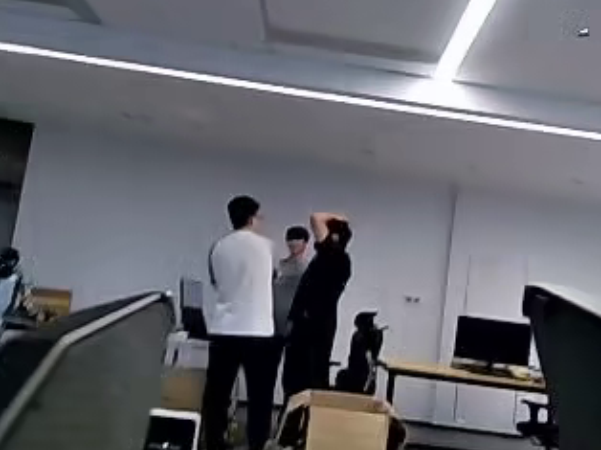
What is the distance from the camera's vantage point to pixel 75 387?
0.071m

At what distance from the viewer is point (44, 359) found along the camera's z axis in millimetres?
69

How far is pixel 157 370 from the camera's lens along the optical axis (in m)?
0.092

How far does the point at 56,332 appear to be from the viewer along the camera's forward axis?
0.074 meters
